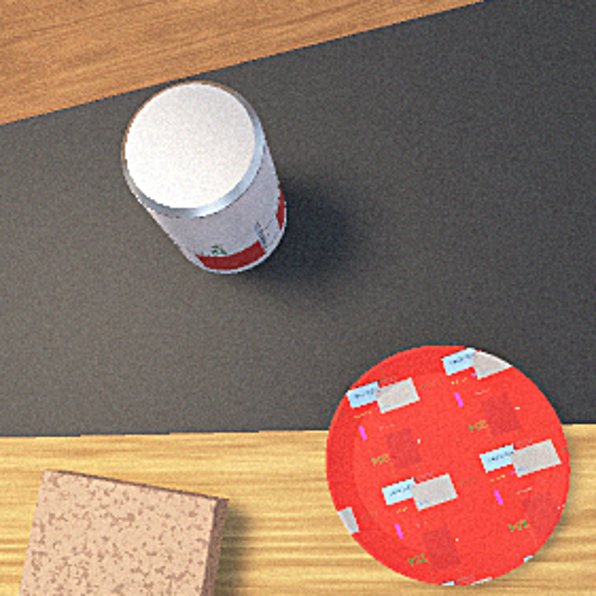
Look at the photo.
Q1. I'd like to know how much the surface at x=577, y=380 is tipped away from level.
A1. about 0°

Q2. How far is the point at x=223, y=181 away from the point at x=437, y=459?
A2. about 20.0 centimetres

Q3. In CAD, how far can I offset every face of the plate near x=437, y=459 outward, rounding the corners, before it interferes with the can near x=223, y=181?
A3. about 9.6 centimetres

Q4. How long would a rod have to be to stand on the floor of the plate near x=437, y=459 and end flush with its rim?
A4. about 0.8 centimetres

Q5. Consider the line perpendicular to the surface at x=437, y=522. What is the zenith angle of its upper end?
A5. about 0°

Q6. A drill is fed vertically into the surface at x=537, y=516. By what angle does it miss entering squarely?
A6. about 29°

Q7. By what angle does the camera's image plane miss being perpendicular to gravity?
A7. about 15°

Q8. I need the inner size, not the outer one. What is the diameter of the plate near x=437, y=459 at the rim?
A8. about 13.1 centimetres

